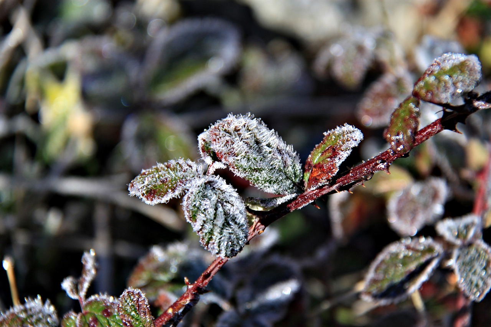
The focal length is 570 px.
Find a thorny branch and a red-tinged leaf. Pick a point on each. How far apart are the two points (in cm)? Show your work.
Thorny branch: pixel (336, 187), depth ≈ 12.0 cm
Red-tinged leaf: pixel (401, 269), depth ≈ 15.0 cm
Difference in the image plane ≈ 3.1 cm
Depth difference = 15.0 - 12.0 = 3.0 cm
Distance = sqrt(difference in the image plane^2 + depth difference^2) = sqrt(3.1^2 + 3.0^2) = 4.3 cm
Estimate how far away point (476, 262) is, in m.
0.144
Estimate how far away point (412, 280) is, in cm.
14.8
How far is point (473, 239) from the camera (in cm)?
14.9
